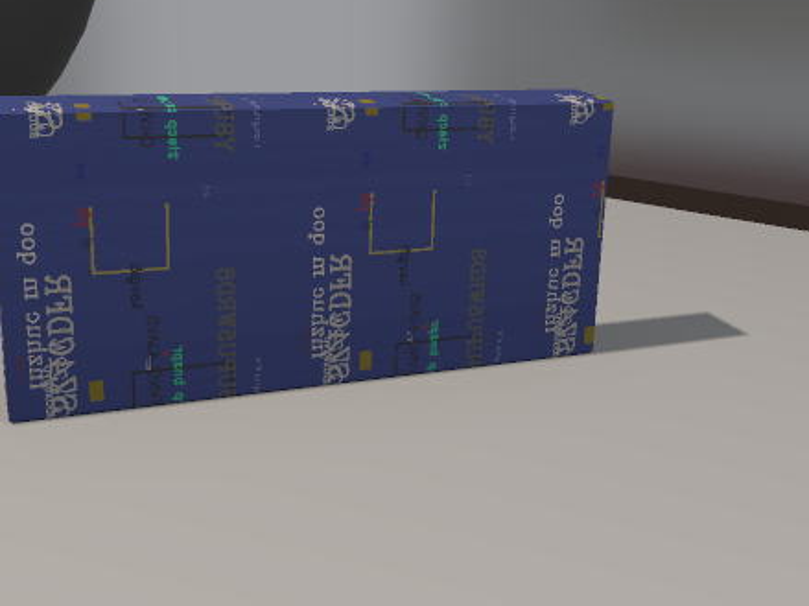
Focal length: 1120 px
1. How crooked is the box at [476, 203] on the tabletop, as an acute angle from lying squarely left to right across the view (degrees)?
about 21°
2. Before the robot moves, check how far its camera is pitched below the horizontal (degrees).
about 19°
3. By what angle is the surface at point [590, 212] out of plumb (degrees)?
about 0°
